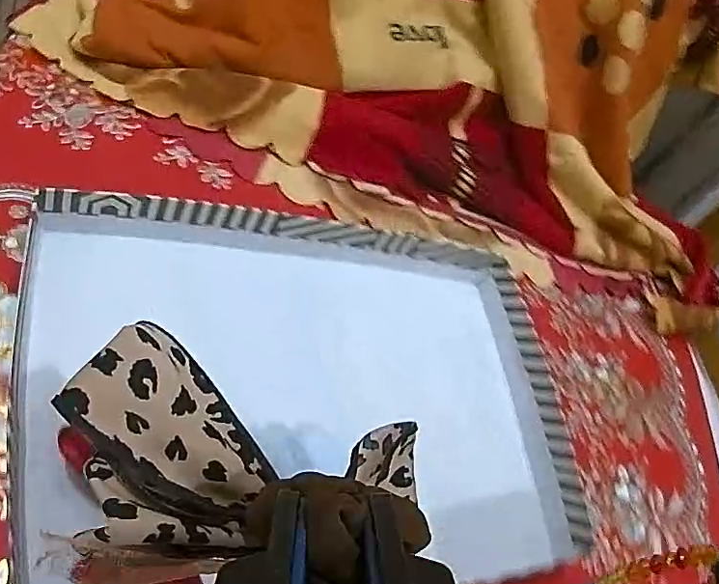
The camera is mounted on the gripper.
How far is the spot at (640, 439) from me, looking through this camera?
0.469 m

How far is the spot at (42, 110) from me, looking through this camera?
0.369 m

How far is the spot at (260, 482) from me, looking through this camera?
0.141 m

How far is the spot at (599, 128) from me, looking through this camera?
0.570 m

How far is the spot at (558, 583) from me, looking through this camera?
0.347 m

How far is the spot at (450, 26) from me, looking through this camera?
0.505 m

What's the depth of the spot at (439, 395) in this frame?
0.384 m

